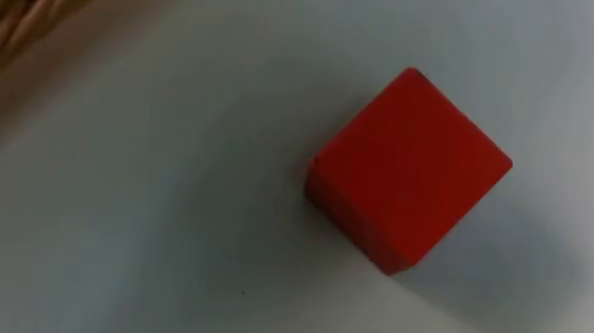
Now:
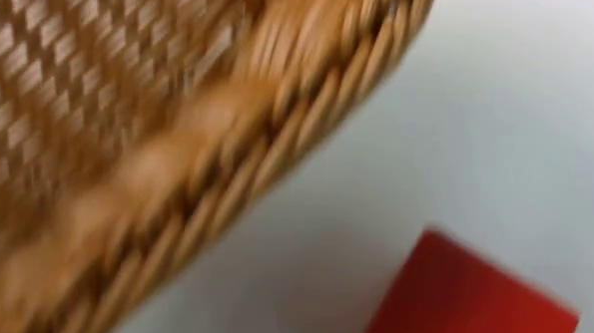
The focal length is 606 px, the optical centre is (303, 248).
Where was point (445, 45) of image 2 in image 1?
out of view
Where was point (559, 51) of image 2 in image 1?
out of view
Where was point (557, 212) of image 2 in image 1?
out of view
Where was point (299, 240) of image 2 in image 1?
out of view
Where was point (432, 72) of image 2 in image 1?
out of view
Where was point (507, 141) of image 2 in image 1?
out of view
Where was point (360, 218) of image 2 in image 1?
out of view
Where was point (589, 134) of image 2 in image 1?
out of view
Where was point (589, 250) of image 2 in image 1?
out of view
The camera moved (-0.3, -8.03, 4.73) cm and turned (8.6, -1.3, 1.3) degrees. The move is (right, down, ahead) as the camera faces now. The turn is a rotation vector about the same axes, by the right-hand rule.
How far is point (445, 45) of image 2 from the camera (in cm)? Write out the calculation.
Same point in image 1: out of view, so can't triangulate
Depth by eye ~ 25.1 cm
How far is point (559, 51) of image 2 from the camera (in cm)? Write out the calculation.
Same point in image 1: out of view, so can't triangulate
Depth by eye ~ 25.2 cm
